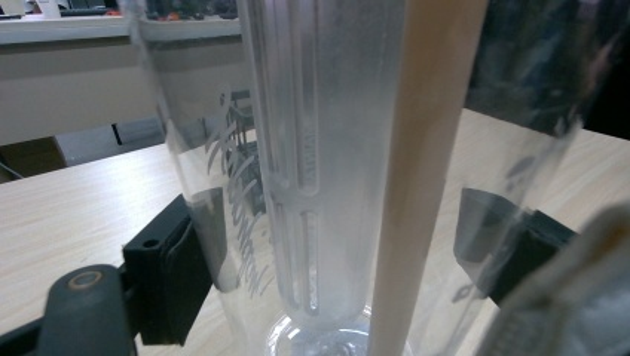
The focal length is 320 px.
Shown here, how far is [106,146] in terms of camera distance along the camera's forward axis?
1964 mm

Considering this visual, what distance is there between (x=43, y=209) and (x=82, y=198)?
0.036 m

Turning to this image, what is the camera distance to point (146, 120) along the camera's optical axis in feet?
7.717

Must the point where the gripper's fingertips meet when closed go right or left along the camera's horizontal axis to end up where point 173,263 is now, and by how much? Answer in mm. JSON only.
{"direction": "left", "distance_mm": 40}

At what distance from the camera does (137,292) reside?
2.65 inches

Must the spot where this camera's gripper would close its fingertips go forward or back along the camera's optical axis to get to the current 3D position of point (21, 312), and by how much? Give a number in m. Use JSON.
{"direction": "forward", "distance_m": 0.122}

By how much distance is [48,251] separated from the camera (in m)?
0.290

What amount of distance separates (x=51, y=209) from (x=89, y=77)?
1327 mm

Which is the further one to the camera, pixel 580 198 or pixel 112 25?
pixel 112 25

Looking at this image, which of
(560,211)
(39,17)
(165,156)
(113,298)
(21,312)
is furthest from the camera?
(39,17)

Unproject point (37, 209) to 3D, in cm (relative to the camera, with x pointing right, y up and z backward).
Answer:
(-30.0, -3.4, -34.6)

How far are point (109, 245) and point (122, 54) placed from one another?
4.679 feet

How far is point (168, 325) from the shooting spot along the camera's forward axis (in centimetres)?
7.1

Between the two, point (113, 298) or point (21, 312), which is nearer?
point (113, 298)

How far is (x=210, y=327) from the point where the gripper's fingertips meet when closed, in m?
0.168

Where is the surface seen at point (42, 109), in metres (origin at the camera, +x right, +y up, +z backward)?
(-1.143, 0.291, -1.340)

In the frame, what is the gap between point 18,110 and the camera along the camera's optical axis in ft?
4.282

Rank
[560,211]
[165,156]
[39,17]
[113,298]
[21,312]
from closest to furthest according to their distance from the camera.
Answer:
1. [113,298]
2. [21,312]
3. [560,211]
4. [165,156]
5. [39,17]

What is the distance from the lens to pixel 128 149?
1947 millimetres

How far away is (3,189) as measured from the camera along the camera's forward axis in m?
0.384

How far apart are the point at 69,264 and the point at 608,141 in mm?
686

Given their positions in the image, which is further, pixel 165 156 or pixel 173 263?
pixel 165 156

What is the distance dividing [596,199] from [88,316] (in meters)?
0.465

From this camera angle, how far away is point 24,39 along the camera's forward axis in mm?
1196

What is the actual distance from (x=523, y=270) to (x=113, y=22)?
5.464 feet

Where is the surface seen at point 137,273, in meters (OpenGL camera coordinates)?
(-0.037, -0.020, -0.067)

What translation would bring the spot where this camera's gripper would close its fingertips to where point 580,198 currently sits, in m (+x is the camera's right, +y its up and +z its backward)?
(0.288, -0.015, -0.245)
